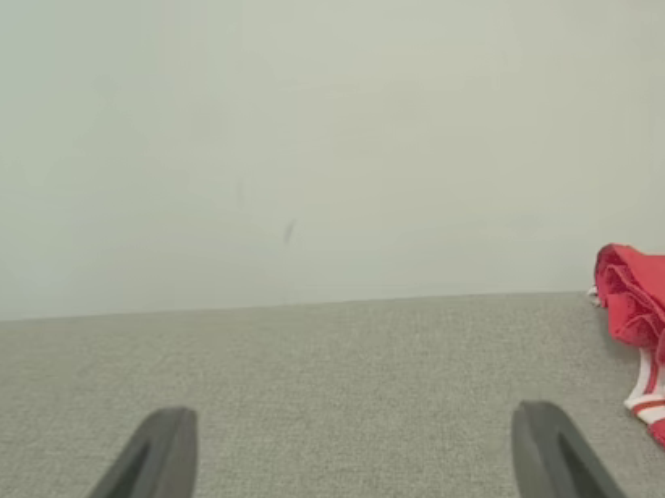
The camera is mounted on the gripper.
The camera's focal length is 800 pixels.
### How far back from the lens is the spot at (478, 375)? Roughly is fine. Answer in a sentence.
The estimated depth of the spot at (478, 375) from the camera is 35 cm.

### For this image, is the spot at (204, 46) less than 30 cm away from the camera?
nope

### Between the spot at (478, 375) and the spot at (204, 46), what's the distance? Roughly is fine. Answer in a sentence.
The segment joining the spot at (478, 375) and the spot at (204, 46) has a length of 35 cm.

